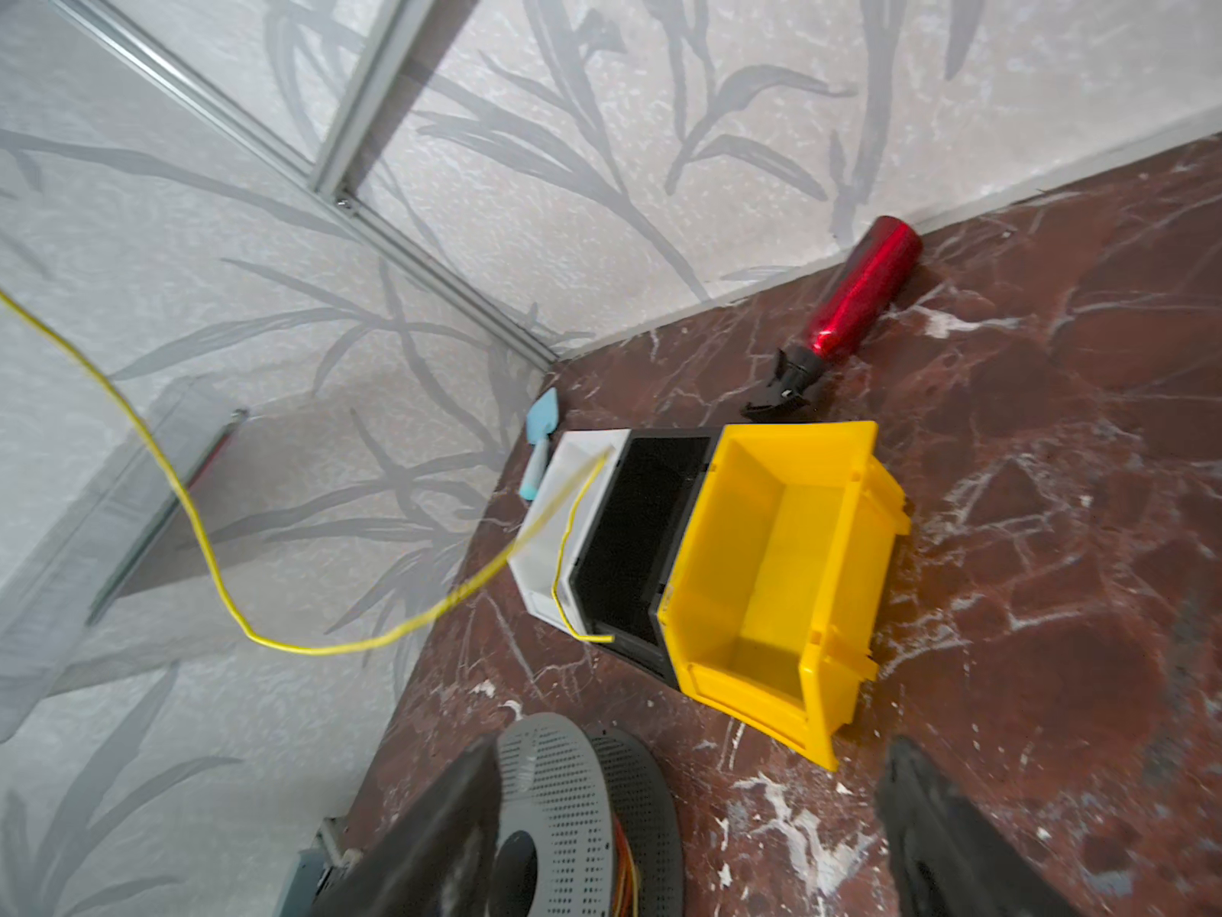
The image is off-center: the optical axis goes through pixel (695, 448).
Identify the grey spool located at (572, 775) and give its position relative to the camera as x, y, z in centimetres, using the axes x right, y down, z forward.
(-7.6, 20.1, 35.4)
